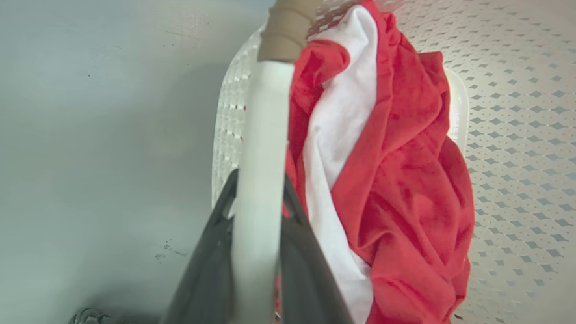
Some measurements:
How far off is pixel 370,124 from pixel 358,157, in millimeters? My estimate is 18mm.
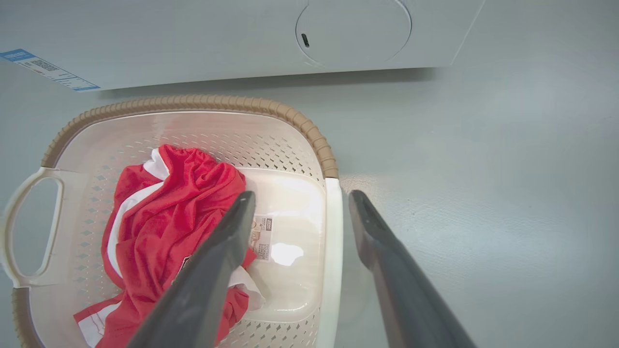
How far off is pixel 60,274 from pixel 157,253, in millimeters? My estimate is 104mm.
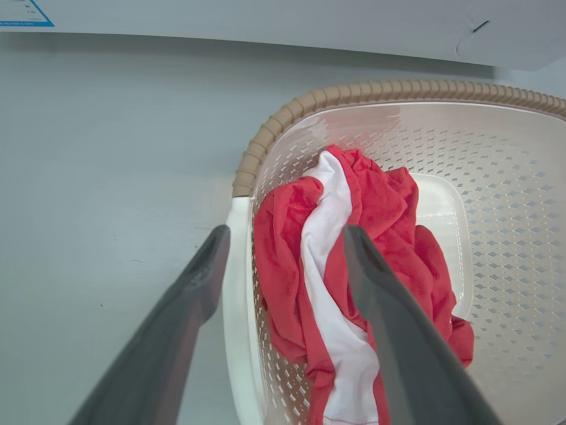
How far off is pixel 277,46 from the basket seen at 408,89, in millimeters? My estimate is 210mm.
